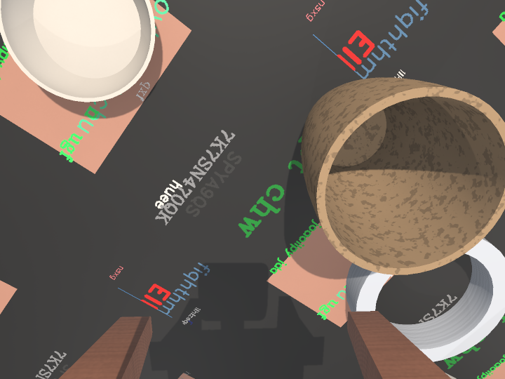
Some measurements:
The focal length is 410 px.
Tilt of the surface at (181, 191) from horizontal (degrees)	0
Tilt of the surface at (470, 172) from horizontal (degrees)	88
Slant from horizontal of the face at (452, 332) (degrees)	90
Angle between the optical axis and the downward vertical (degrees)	23
